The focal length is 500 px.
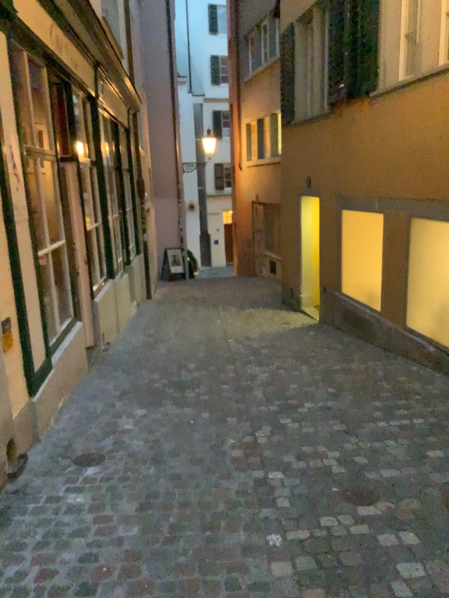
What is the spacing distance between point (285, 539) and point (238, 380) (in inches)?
92.2

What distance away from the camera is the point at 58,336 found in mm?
4145

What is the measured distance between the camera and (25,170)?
151 inches

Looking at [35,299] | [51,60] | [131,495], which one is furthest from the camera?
[51,60]

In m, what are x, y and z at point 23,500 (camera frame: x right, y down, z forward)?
(-1.01, 1.05, 2.51)

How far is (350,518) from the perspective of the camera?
232 centimetres

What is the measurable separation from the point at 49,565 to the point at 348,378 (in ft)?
9.98

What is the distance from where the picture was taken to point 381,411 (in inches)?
144

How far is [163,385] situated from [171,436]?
113 cm

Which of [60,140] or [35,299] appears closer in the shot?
[35,299]

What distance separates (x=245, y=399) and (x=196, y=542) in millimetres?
1908

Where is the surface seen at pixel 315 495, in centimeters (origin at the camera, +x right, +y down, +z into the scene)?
(47, 104, 255)

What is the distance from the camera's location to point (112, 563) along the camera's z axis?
2012 millimetres

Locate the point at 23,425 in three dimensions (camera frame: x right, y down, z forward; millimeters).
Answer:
(-1176, 781, 2932)

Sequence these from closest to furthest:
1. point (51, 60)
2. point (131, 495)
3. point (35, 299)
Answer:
point (131, 495) → point (35, 299) → point (51, 60)

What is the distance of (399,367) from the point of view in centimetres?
461

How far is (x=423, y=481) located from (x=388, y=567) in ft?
2.60

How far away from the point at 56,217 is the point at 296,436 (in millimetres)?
2774

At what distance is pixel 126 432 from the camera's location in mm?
3350

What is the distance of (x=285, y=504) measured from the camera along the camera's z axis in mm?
2477

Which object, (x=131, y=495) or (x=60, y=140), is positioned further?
(x=60, y=140)

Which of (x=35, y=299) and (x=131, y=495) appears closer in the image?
(x=131, y=495)

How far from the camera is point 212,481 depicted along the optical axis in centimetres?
271
